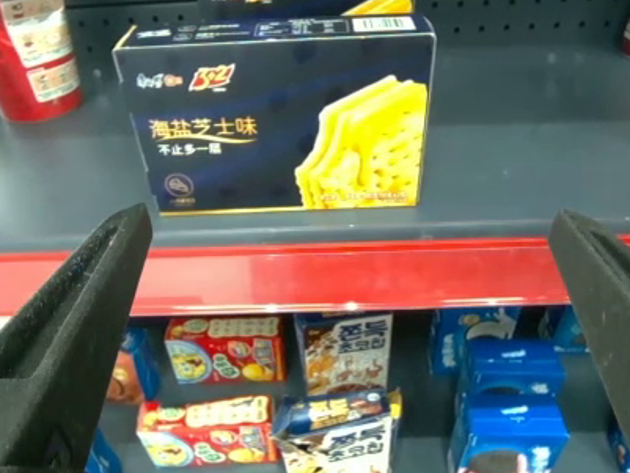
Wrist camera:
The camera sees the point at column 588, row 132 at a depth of 0.38 meters.
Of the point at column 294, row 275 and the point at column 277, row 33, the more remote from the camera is the point at column 294, row 275.
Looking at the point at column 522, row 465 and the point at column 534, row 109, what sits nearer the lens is the point at column 534, row 109.
